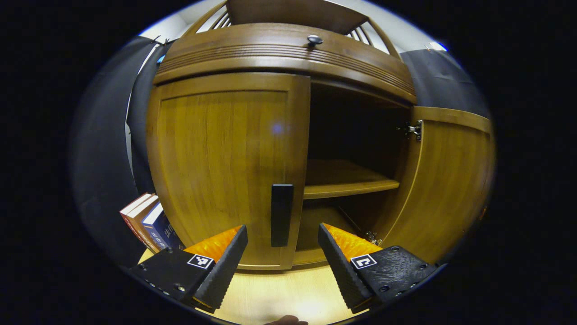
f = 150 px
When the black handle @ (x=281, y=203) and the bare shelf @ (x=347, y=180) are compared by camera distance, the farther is the bare shelf.
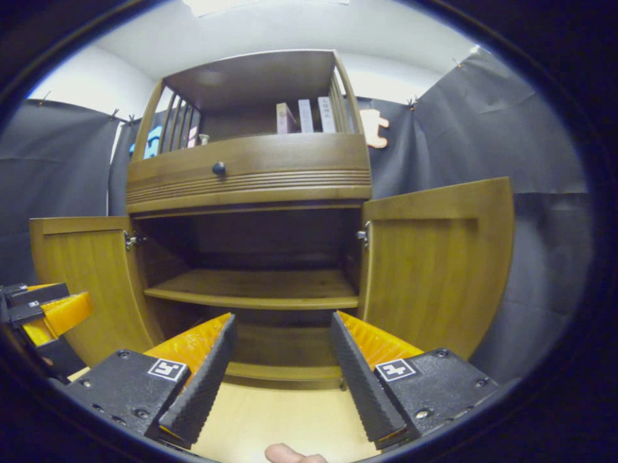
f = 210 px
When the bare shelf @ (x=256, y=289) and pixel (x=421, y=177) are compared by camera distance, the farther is pixel (x=421, y=177).
